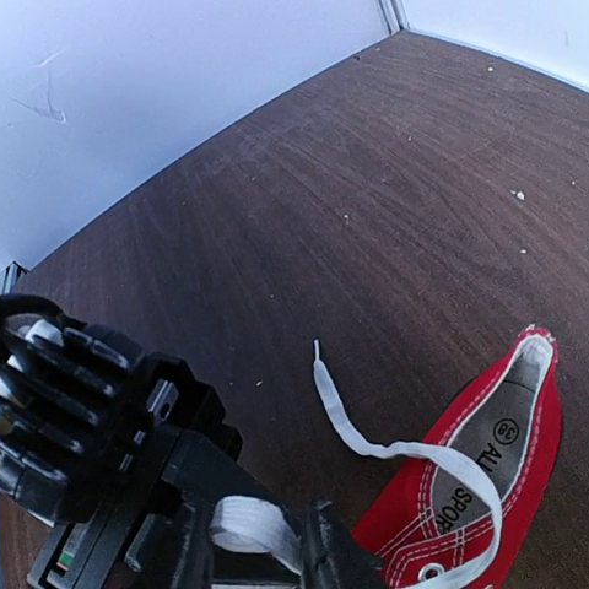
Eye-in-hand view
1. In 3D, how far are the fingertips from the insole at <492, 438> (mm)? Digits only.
134
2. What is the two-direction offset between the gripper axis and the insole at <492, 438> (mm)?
112 right, 42 down
